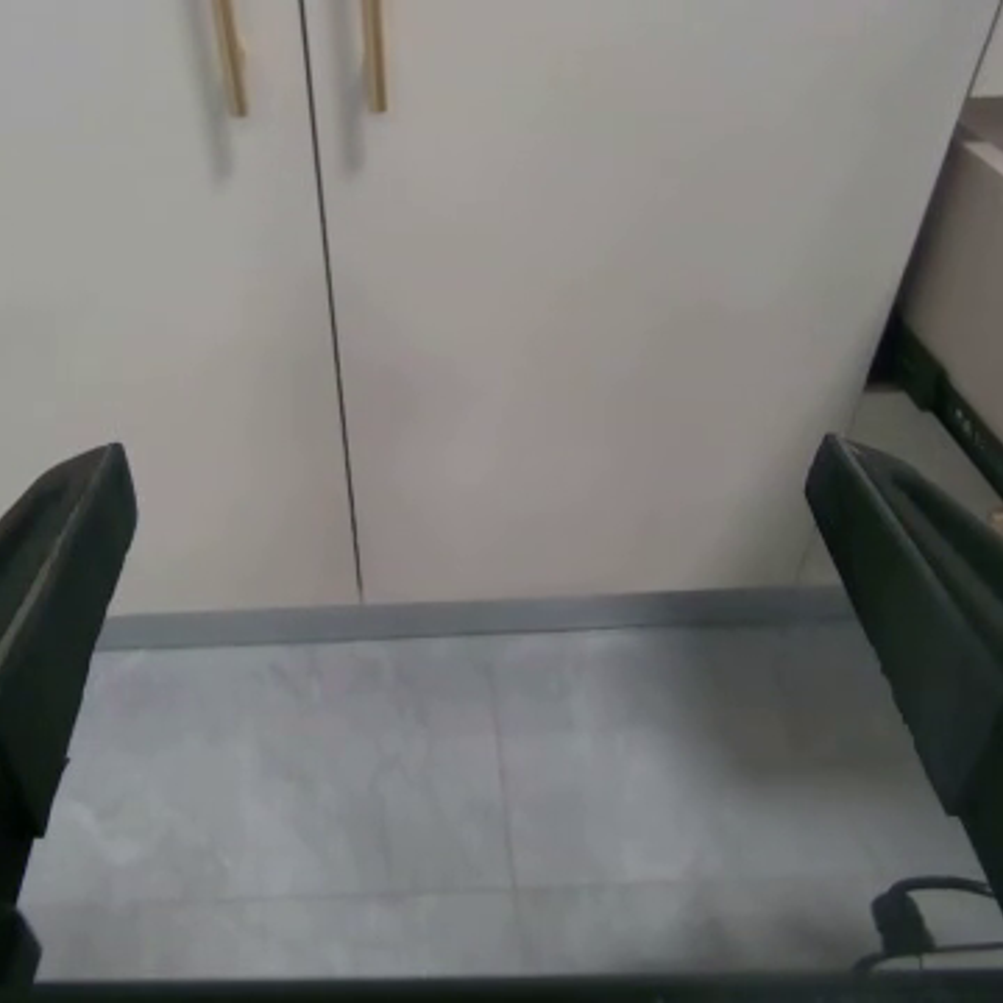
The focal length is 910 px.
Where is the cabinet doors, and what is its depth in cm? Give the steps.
Location: (355, 280)
Edges: (332, 300), (890, 300)
Size in pixels = 890 - 332 = 558 px
True size ≈ 39.7 cm
Distance from the camera = focal length · true size / size in pixels = 910 · 39.7 / 558 = 64.7 cm
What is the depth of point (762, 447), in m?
0.730
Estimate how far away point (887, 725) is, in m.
0.854
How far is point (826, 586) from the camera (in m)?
0.902
